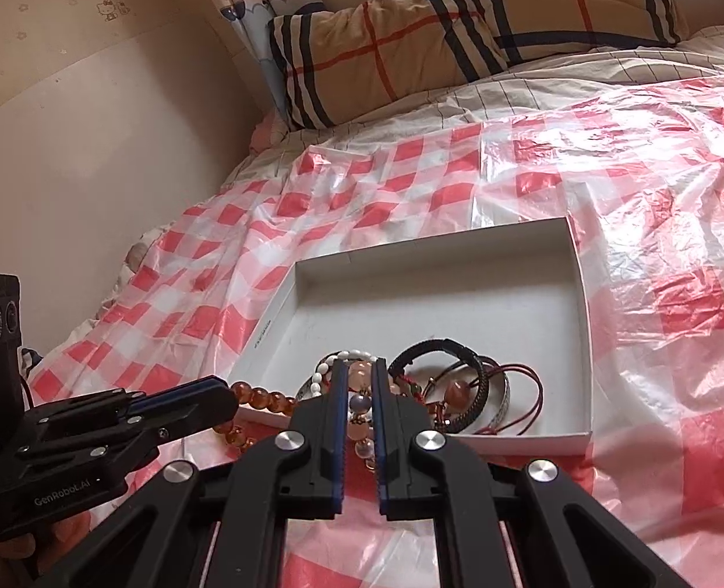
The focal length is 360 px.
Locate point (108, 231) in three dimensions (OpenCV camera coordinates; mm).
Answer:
(-679, -163, 773)

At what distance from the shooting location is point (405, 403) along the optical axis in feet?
0.32

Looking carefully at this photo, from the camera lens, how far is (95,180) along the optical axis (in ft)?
2.40

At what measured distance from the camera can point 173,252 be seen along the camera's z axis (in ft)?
2.36

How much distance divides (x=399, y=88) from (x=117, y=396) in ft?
2.98

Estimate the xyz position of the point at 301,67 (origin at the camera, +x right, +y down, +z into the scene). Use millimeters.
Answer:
(-174, -649, 873)

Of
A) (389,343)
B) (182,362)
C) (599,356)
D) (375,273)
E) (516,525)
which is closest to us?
(516,525)

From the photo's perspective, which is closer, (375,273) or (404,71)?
(375,273)

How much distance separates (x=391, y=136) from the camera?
734 millimetres

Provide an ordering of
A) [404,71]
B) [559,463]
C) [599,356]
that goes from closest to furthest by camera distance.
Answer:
[559,463], [599,356], [404,71]

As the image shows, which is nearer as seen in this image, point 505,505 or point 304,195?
point 505,505

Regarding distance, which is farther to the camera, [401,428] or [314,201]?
[314,201]

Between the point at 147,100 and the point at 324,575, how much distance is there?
47.57 inches

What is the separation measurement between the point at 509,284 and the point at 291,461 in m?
0.25

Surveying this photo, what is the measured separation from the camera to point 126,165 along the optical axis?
81.1cm

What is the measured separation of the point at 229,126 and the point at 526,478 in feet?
4.40

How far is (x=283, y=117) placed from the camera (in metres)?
1.00

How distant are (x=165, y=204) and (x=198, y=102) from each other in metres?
0.40

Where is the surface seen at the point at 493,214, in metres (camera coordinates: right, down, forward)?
(0.139, -0.083, 0.354)

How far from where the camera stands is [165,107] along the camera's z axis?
90.2 cm

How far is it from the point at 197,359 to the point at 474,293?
0.33m

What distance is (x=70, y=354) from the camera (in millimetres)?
525

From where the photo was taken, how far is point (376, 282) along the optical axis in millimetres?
363
